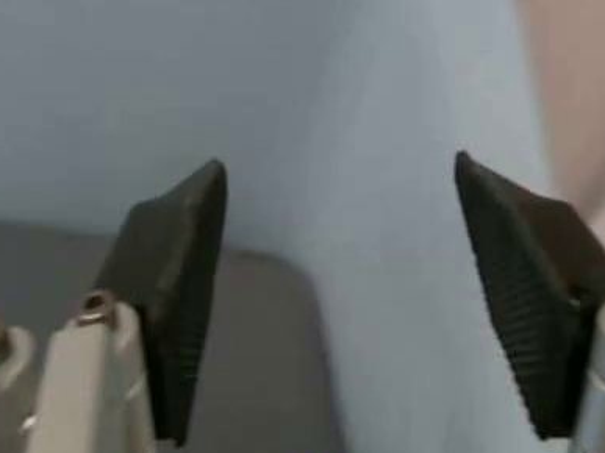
> Report the depth value at pixel (64, 180). (in millimetres) Use a full sentence.
Looking through the camera, pixel (64, 180) is about 516 millimetres away.
> Does pixel (119, 139) lie beyond 1000 millimetres of the camera? Write 1 for yes and 0 for no.
0
> Roughly how much farther back than pixel (232, 100) is pixel (293, 288)? (in millimetres) Use a full sentence.
Relative to the camera, pixel (293, 288) is deeper than pixel (232, 100) by 105 millimetres.
> distance from camera to pixel (127, 55)? (in millimetres) Use a full sentence.
The image puts pixel (127, 55) at a depth of 450 millimetres.
> Give the depth of pixel (25, 199) relative to the camera. (in millimetres) Use a full sentence.
In this image, the depth of pixel (25, 199) is roughly 520 millimetres.
> From pixel (127, 55), how far is pixel (293, 288)? (in millimetres) Use a full sentence.
The Euclidean distance from pixel (127, 55) to pixel (293, 288) measures 268 millimetres.
